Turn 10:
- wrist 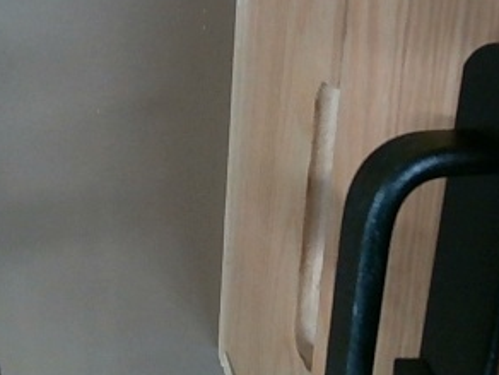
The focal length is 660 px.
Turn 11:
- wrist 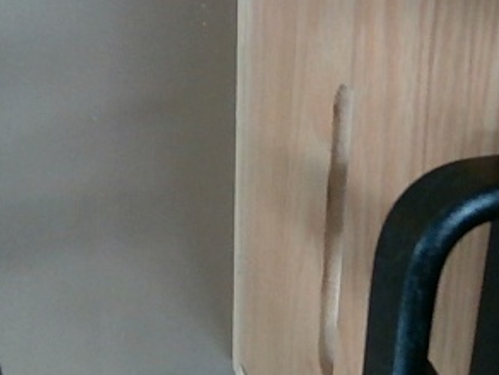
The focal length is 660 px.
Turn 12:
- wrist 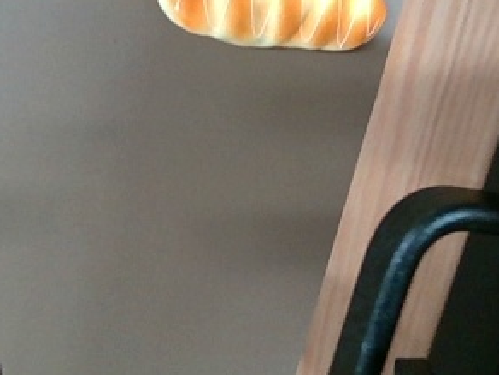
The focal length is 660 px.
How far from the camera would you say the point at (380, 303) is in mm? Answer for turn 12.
151 mm.
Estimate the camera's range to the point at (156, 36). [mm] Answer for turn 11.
351 mm.
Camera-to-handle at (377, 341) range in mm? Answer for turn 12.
153 mm.
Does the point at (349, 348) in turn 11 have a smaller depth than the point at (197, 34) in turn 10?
Yes.
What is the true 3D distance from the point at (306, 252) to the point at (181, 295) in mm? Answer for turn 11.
152 mm.
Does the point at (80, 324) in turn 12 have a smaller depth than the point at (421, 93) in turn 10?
No.
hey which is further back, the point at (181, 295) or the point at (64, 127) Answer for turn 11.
The point at (181, 295).
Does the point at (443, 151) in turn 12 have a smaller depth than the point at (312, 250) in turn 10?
Yes.
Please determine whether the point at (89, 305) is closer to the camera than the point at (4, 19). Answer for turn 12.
No.
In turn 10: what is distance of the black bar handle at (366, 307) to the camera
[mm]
159 mm.
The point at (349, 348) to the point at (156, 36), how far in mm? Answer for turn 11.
194 mm.
